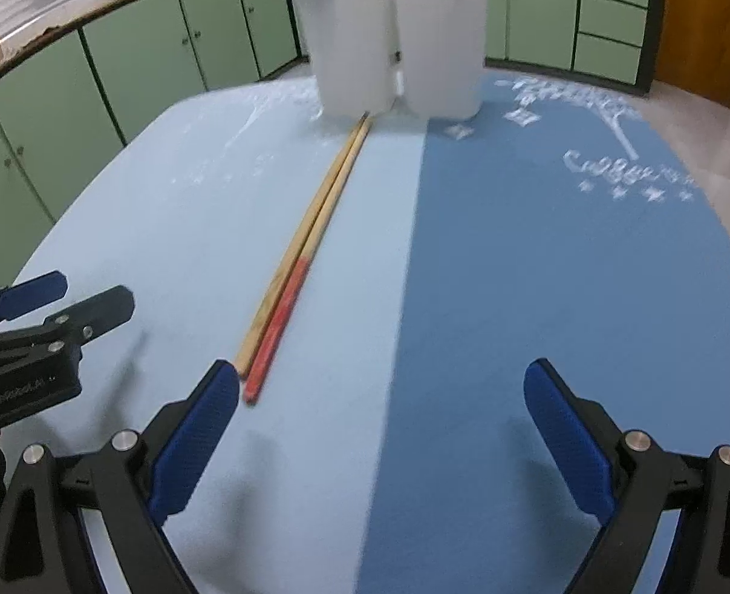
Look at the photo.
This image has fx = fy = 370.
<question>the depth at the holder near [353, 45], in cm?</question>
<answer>23.9</answer>
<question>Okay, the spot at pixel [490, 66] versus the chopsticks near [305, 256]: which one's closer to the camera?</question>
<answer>chopsticks near [305, 256]</answer>
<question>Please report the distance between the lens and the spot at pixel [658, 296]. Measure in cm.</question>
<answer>14.7</answer>
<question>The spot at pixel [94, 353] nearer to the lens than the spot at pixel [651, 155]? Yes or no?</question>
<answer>yes</answer>
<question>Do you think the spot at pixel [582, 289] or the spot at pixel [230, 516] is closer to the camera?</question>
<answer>spot at pixel [230, 516]</answer>
